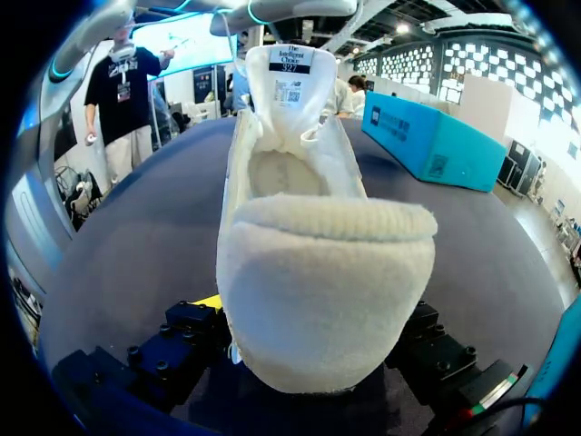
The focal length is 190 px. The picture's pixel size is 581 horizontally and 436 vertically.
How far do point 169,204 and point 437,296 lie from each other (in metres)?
0.338

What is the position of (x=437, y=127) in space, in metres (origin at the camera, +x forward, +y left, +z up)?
(0.237, -0.228, 0.163)

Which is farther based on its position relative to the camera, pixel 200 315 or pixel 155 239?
pixel 155 239

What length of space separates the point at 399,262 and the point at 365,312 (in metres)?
0.017

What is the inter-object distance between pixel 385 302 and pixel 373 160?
0.367 meters

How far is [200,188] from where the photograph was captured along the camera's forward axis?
254mm

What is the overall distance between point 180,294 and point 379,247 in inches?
6.25

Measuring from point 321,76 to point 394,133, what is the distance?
0.330m

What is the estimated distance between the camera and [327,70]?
0.114 m

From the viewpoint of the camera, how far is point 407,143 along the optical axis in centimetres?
32.8

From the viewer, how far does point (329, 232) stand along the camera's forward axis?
0.046 m

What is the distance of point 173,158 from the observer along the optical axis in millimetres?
354

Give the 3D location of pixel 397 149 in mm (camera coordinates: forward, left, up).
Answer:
(370, -211, 166)

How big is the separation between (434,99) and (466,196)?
7135mm

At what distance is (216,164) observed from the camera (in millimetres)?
316

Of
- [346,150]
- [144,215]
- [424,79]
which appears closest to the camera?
[346,150]

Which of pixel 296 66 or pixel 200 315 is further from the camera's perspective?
pixel 296 66

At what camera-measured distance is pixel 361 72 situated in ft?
16.030

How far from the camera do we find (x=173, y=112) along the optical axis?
2341 millimetres

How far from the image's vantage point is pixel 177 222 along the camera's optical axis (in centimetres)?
19.6

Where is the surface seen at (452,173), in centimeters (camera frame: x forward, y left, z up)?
(29.4, -30.5, 10.1)

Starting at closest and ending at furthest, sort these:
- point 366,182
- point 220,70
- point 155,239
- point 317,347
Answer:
point 317,347
point 155,239
point 366,182
point 220,70

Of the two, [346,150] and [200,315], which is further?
[346,150]
